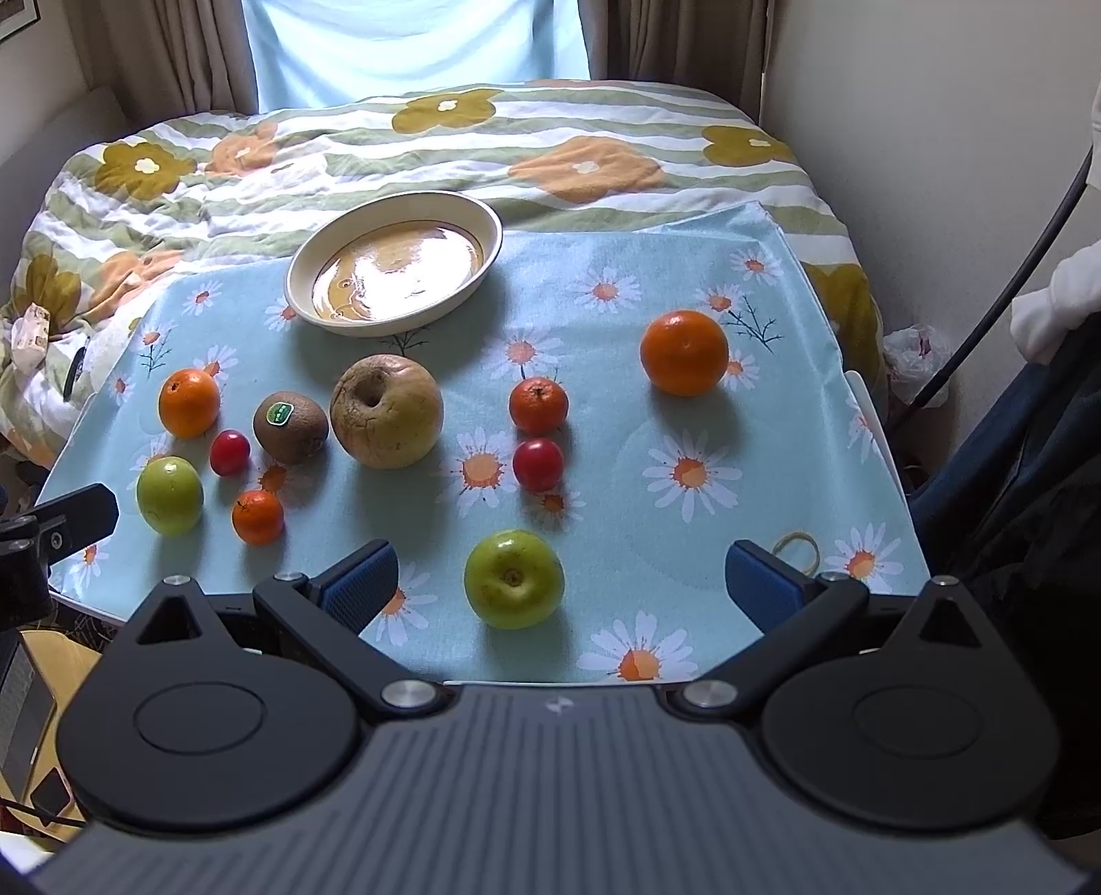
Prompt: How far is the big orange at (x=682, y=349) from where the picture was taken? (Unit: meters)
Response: 0.322 m

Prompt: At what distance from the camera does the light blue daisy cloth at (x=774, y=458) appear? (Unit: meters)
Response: 0.322 m

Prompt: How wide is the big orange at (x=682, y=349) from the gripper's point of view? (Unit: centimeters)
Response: 5.9 cm

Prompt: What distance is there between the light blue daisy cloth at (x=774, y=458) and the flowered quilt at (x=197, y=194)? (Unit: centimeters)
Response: 132.2 cm

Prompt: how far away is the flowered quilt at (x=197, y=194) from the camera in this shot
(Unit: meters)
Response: 0.925 m

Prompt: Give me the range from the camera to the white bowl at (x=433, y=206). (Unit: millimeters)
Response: 465 mm

